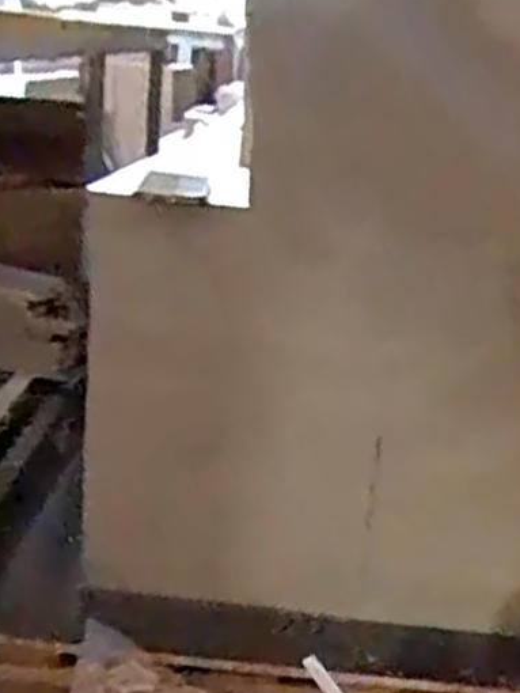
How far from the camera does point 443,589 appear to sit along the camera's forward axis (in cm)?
120.9

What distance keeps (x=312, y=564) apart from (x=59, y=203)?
1.262 metres

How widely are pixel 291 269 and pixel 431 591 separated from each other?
429 mm

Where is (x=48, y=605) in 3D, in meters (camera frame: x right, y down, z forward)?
(-0.271, 0.331, 1.282)

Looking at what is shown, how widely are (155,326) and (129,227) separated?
0.123 meters

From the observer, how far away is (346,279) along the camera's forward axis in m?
1.109

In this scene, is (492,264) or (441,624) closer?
(492,264)

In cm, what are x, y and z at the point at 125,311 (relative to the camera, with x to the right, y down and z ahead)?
(-14.3, -3.5, 110.5)

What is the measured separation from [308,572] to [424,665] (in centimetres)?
17.8

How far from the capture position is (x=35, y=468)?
149.4 cm

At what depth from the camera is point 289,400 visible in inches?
46.83

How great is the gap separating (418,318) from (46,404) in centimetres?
89.1

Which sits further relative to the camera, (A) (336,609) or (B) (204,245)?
(A) (336,609)

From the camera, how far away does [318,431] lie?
120.1cm

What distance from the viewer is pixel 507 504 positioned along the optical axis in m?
1.168

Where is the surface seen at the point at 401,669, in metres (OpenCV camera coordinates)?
(0.169, 0.386, 1.181)

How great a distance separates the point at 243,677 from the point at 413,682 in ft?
0.667

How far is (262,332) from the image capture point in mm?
1145

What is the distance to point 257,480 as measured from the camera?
1.208 meters

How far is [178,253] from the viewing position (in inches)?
42.63
